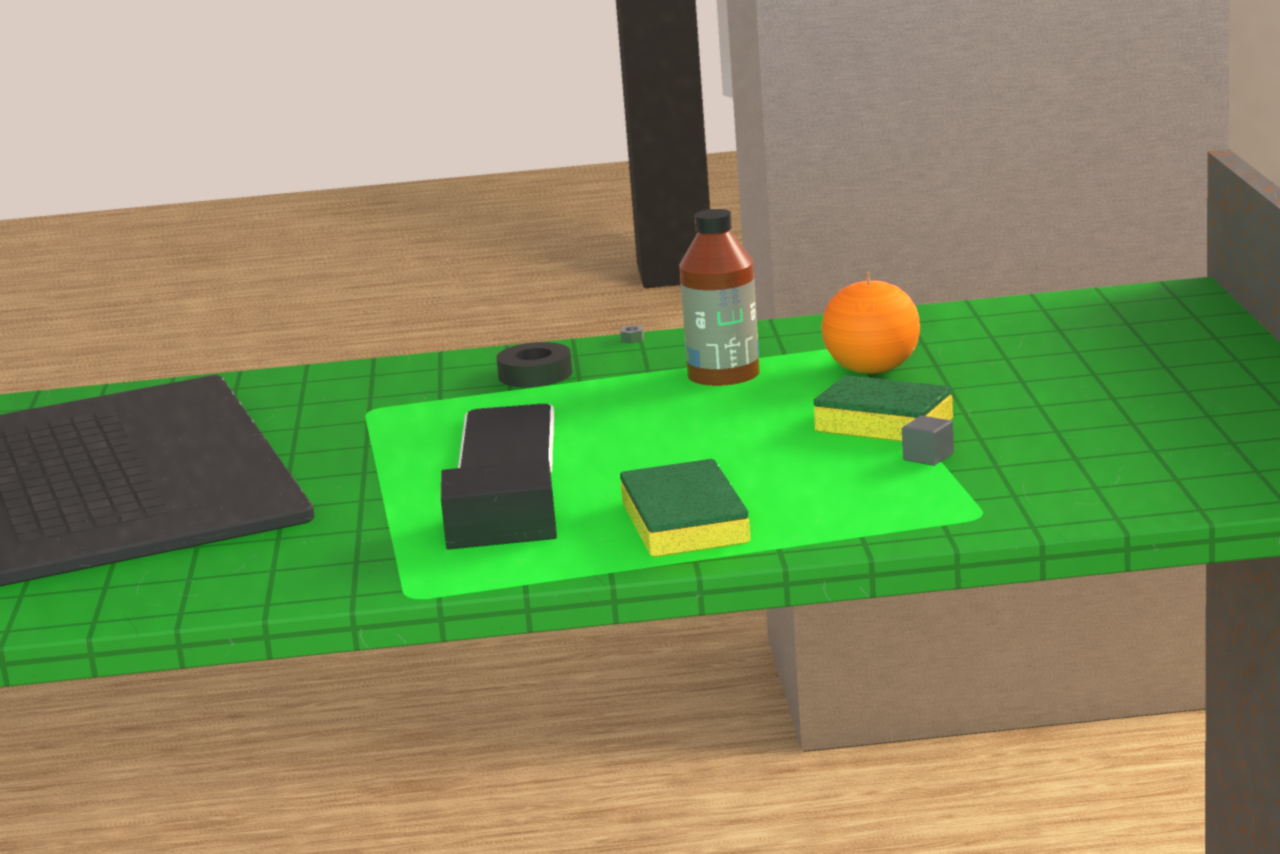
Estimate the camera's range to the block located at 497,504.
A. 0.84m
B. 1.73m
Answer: B
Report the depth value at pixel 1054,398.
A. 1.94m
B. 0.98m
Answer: A
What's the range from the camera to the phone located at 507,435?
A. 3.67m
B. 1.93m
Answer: B
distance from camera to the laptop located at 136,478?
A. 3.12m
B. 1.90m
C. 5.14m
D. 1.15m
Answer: B
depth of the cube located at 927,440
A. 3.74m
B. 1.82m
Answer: B
